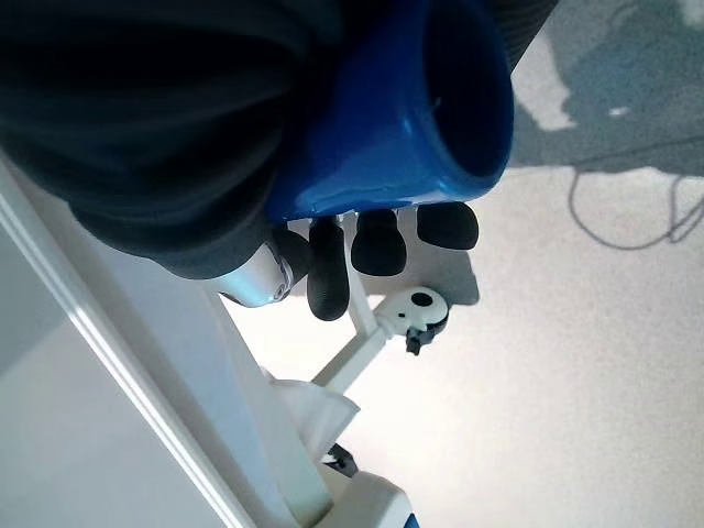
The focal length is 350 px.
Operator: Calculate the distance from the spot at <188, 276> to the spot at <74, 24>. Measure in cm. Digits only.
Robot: 4.9
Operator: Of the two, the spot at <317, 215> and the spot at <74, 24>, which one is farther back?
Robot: spot at <317, 215>
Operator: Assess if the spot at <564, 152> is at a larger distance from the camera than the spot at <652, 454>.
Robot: no
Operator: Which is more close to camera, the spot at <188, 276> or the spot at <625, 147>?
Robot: spot at <188, 276>
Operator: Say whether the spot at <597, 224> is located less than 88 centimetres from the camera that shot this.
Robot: yes
